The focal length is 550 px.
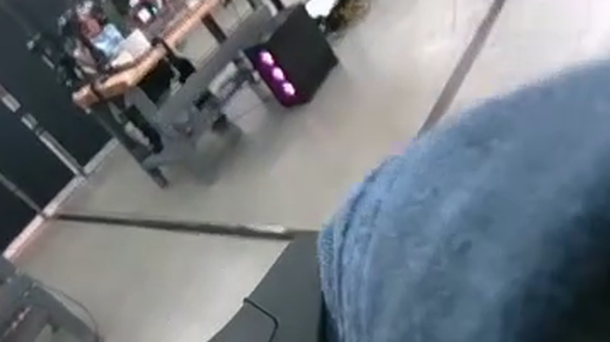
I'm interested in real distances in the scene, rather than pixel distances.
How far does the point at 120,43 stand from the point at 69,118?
197.9 centimetres

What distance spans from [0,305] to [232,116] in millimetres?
2026

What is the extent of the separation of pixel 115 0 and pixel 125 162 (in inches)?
71.06

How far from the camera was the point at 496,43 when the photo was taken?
269.5 centimetres

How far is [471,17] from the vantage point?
3036 millimetres

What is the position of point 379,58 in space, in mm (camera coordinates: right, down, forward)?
(443, -676, 3334)

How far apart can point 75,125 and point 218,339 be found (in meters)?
5.182

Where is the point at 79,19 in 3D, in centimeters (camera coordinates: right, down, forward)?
(-136.6, -91.6, 326.6)

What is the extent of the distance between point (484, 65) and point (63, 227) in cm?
344.2

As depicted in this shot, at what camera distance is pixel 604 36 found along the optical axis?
226.3 cm

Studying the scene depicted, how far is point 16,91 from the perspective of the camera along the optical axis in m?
4.476

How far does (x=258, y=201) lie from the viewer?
2921 millimetres

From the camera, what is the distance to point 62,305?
2745 mm

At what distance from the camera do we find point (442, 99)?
261.1cm

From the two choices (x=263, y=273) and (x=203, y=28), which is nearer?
(x=263, y=273)

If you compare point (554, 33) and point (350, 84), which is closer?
point (554, 33)

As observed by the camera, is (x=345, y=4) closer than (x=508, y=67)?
No

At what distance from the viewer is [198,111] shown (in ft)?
11.433

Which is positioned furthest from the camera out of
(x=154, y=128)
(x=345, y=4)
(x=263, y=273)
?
(x=345, y=4)

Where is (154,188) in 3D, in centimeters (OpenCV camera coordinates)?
(-107.7, 12.2, 389.8)

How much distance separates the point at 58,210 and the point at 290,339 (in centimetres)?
515.8

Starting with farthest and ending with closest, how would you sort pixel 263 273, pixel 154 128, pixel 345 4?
pixel 345 4, pixel 154 128, pixel 263 273

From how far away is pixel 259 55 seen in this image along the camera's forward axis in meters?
3.352
